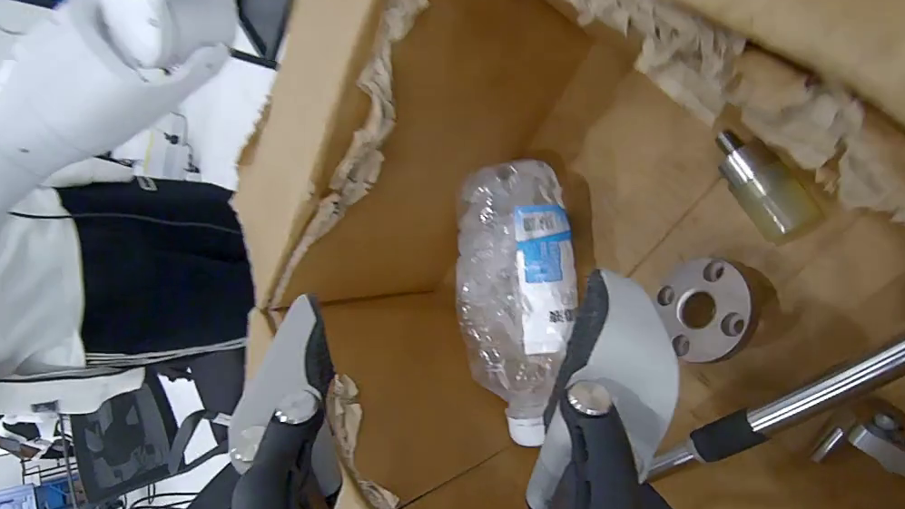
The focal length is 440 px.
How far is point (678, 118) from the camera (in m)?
0.244
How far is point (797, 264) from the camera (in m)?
0.212
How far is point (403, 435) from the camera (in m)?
0.249
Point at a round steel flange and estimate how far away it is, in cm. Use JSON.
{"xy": [705, 308], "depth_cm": 21.0}
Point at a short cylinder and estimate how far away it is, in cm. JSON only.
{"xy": [768, 187], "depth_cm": 19.9}
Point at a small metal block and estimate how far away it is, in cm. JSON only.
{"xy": [885, 446], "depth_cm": 16.9}
